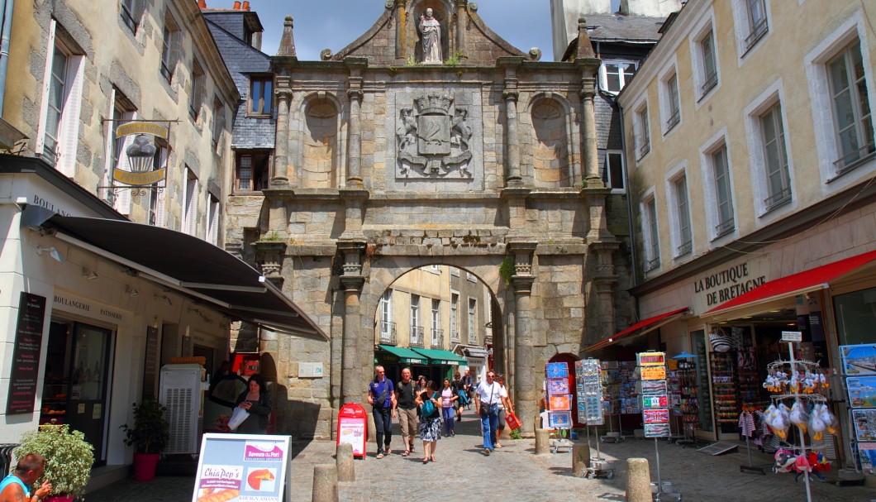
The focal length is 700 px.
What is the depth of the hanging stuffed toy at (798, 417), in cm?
657.4
